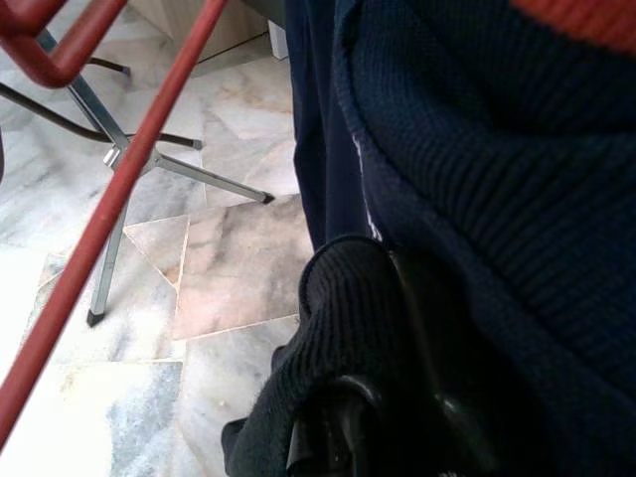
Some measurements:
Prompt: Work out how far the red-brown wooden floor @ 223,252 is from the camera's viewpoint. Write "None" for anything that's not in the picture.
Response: None

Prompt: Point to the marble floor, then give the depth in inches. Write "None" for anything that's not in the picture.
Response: 200,258, 34.9 in

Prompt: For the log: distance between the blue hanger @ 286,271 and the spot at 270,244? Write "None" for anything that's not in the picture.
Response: None

